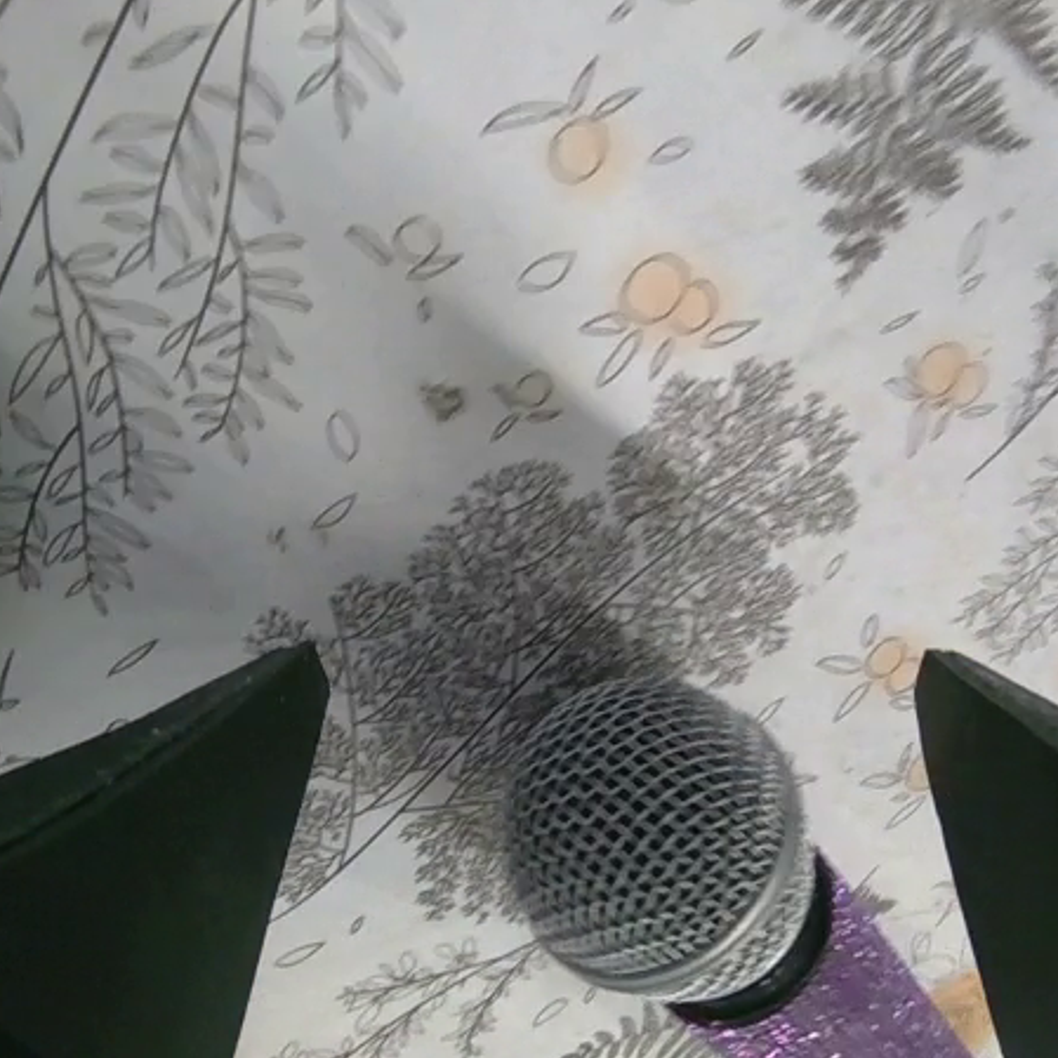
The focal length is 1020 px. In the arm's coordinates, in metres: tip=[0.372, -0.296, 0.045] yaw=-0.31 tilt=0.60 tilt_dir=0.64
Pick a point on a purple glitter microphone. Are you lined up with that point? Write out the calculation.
Purple glitter microphone: at (689, 906)
Spot straight below the gripper: (553, 593)
Gap right in the picture ≈ 0.006 m
Gap up in the picture ≈ -0.031 m
Picture right, in the arm's axes = (cos(yaw), sin(yaw)) = (cos(-0.31), sin(-0.31)) = (0.952, -0.305)
Picture up, in the arm's axes = (-sin(yaw), cos(yaw)) = (0.305, 0.952)
Move = gap right × picture right + gap up × picture up = 0.006 × (0.952, -0.305) + (-0.031) × (0.305, 0.952) = (-0.004, -0.031) m
Goal = tip + move = (0.372, -0.296) + (-0.004, -0.031) = (0.368, -0.327) m
Length of the move = √((-0.004)² + (-0.031)²) = 0.031 m
Lined up (within 0.02 m)? 0.031 ≥ 0.02, so no
